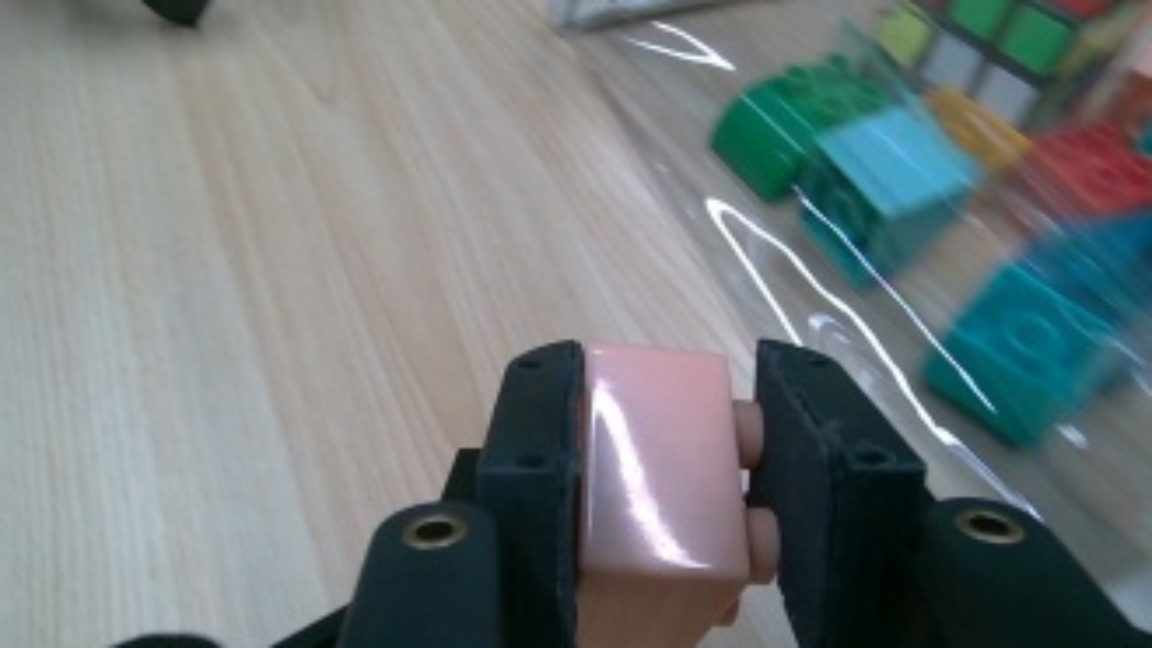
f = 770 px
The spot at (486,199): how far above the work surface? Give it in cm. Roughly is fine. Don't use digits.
Zero centimetres.
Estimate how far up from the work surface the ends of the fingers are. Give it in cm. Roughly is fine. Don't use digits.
Six centimetres.
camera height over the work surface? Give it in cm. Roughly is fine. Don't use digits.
Sixteen centimetres.
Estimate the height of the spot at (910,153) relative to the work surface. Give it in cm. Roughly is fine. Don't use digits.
Three centimetres.
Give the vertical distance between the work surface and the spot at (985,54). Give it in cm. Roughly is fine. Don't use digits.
Four centimetres.
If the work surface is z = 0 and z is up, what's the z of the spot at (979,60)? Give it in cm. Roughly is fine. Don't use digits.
Four centimetres.
